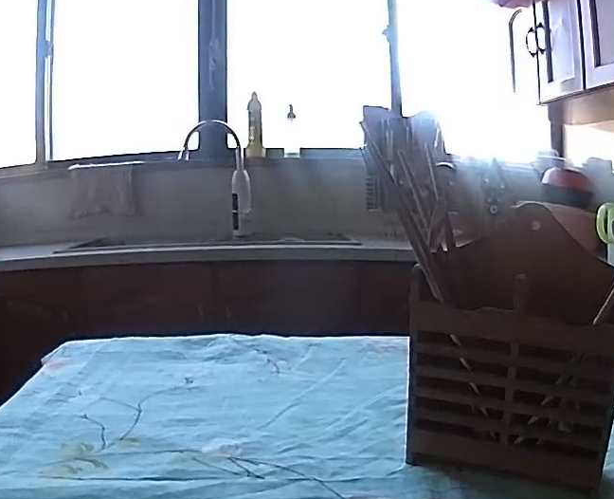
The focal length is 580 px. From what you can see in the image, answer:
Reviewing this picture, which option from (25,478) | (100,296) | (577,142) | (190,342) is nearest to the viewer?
(25,478)

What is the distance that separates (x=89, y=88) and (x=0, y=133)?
1.299 ft

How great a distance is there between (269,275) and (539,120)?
138.3cm

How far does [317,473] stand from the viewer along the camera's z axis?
1.208ft

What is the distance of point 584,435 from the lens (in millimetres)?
336

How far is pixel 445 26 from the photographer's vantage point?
215.1cm

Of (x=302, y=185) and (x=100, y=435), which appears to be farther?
(x=302, y=185)

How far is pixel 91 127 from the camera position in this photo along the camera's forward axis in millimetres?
2118

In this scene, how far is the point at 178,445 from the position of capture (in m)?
0.409

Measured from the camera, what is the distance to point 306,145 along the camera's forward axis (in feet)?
6.934

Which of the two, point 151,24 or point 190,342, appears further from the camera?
point 151,24

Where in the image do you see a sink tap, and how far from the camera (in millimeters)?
(243, 193), 1821 millimeters

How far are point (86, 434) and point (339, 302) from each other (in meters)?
1.057

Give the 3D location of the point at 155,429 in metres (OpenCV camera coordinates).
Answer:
(-0.120, 0.140, 0.437)

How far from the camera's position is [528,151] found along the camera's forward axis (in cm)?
216.9

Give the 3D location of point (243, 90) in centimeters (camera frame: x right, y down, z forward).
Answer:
(-22.2, -59.7, 212.0)

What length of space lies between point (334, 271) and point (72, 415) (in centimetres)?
102.1

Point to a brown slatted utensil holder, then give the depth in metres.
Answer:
[515, 376], 0.355 metres

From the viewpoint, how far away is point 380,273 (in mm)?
1443
